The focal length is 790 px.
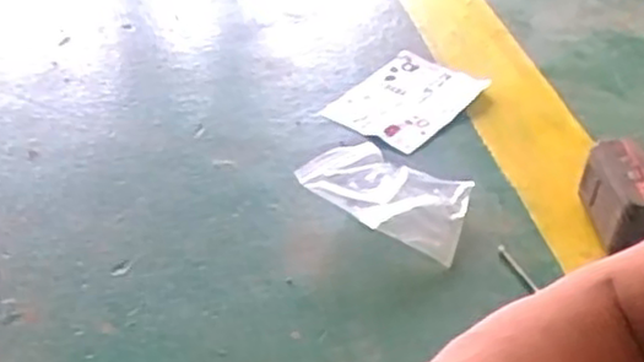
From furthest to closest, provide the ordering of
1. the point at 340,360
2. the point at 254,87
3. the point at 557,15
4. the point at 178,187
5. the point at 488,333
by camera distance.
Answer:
1. the point at 557,15
2. the point at 254,87
3. the point at 178,187
4. the point at 340,360
5. the point at 488,333

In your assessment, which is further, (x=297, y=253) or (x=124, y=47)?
(x=124, y=47)

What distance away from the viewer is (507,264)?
0.79 m

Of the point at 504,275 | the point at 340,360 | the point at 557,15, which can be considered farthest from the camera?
the point at 557,15

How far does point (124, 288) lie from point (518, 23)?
706 mm

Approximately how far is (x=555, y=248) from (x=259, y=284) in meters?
0.31

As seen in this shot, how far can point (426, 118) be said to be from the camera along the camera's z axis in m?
0.98

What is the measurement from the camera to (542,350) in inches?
13.07

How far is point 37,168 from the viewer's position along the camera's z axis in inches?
35.85

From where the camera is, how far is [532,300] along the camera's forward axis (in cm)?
36.6

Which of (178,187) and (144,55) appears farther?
(144,55)

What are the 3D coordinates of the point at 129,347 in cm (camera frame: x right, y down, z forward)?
(-17.7, 15.4, 70.8)

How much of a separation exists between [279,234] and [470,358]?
0.51 metres

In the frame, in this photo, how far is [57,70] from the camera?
1.07 metres

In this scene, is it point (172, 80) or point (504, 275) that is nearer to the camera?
point (504, 275)

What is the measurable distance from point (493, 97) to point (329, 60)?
0.22 meters

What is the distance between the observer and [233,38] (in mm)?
1129

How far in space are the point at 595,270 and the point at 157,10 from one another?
3.136 feet

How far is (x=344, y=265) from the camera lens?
78.6cm

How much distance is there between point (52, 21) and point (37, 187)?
37.2 cm

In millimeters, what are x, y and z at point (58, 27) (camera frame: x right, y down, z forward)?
(-392, -229, 1147)

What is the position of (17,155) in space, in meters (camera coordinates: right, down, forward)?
(-0.370, -0.032, 0.930)

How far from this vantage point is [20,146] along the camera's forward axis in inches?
37.04
